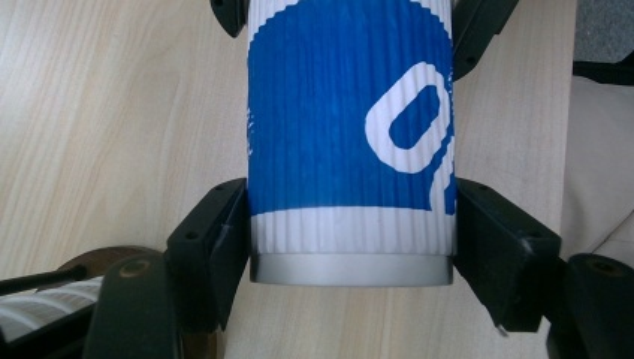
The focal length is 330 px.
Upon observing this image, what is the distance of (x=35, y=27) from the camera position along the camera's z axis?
0.691 ft

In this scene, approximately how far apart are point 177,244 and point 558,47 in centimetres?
22.9

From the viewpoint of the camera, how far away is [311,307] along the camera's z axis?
0.176m

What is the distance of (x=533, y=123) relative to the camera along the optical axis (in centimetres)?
18.3

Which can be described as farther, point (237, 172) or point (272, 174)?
point (237, 172)

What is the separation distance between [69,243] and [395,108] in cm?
20.8

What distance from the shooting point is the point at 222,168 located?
19.0 centimetres

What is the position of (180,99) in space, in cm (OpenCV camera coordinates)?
(-8.4, -4.9, 19.8)

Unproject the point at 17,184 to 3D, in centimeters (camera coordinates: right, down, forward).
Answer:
(-18.2, 0.3, 19.6)

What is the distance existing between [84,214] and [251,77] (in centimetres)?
17.1

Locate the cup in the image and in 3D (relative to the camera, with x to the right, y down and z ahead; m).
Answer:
(352, 135), at (0.007, -0.009, 0.067)

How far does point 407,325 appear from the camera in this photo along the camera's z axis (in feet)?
0.565

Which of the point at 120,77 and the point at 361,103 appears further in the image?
the point at 120,77

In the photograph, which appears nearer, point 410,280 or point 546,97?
point 410,280

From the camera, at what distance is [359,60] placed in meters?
0.069

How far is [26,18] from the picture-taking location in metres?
0.212

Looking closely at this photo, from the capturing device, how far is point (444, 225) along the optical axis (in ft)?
0.239

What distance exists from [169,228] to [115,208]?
0.036m
